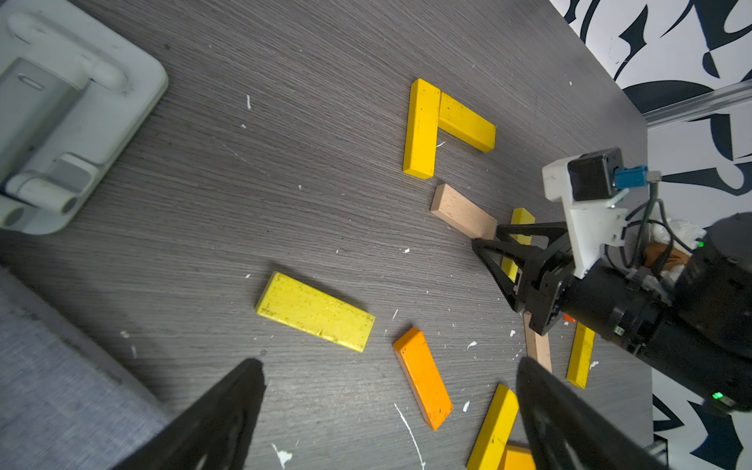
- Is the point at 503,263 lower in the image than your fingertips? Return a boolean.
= False
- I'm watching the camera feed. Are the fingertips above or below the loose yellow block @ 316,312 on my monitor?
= Below
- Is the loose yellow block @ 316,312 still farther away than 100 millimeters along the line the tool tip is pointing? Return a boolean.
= False
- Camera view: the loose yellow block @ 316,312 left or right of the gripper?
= left
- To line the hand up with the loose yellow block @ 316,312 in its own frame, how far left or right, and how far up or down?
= Left by 49 millimeters, then down by 53 millimeters
